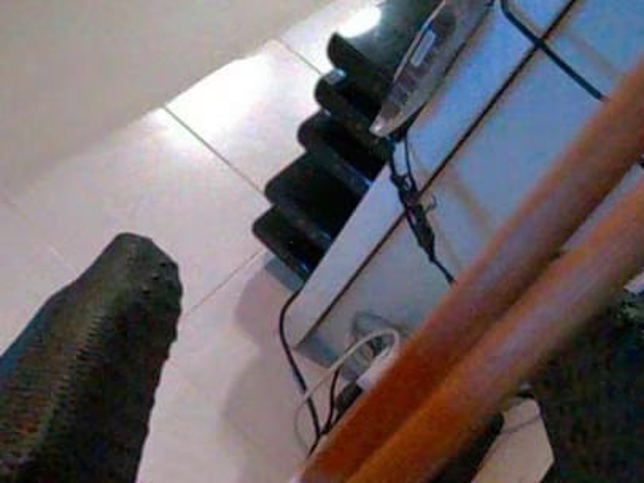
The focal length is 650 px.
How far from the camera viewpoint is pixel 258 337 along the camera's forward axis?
81.7 centimetres

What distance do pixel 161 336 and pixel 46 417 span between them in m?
0.030

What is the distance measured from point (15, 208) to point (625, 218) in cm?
86.9

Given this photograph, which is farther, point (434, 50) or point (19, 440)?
point (434, 50)

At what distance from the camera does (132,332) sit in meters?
0.080

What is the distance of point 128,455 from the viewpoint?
78 mm

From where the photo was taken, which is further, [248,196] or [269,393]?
[248,196]

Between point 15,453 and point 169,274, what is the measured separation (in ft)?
0.131

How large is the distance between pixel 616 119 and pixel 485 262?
2.3 centimetres

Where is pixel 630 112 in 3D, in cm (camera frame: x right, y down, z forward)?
(3.6, -1.5, 7.4)

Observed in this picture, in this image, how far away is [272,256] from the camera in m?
0.878

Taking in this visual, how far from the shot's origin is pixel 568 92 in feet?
1.330

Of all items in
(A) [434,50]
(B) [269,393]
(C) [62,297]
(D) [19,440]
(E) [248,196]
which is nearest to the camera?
(D) [19,440]

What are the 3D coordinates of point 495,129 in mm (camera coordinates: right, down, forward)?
(123, -81, 459)

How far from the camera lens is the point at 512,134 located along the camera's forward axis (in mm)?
451

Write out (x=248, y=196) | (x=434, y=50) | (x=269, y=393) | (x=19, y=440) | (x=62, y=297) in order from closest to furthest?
(x=19, y=440) → (x=62, y=297) → (x=434, y=50) → (x=269, y=393) → (x=248, y=196)

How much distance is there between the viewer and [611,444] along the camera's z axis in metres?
0.077

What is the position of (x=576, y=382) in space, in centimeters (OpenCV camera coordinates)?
(3.2, 1.8, 8.3)

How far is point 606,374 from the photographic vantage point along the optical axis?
0.078 metres

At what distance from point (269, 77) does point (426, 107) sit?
0.620 metres

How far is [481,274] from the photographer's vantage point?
0.264 ft

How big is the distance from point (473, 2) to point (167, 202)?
1.935ft
